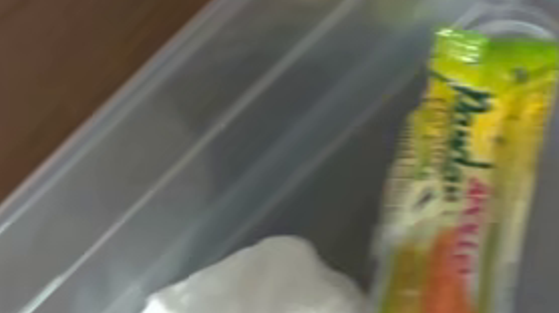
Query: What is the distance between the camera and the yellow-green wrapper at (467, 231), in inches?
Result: 7.6 in.
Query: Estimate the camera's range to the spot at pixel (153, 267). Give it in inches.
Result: 9.1 in.
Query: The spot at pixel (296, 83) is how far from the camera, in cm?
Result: 20.1 cm.
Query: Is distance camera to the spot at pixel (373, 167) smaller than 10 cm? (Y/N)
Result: N.
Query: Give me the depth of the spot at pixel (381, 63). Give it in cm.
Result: 23.8 cm.
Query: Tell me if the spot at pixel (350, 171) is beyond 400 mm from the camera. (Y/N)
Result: N.
